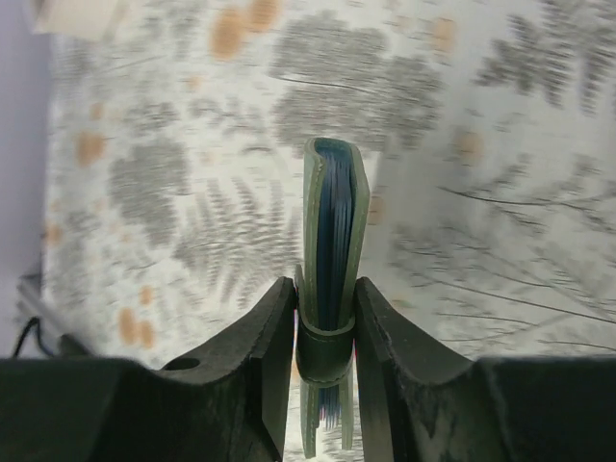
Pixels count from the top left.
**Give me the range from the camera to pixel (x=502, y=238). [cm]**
approximately 19 centimetres

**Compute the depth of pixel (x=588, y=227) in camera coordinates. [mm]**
approximately 165 millimetres

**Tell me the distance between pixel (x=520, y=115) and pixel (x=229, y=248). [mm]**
approximately 219 millimetres

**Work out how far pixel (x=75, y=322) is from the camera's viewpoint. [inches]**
approximately 21 inches

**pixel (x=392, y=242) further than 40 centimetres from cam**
nope

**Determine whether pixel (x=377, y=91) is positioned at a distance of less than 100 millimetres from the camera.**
nope

